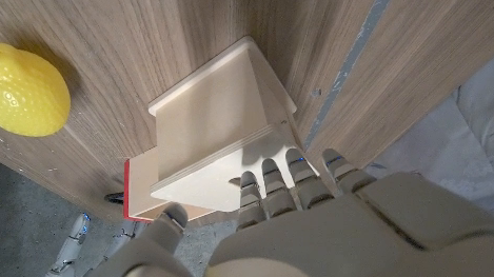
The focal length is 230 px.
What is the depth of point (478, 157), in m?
0.39
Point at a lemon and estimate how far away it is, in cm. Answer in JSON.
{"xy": [20, 90], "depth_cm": 17.2}
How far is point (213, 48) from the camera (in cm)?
23.3
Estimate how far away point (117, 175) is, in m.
0.40
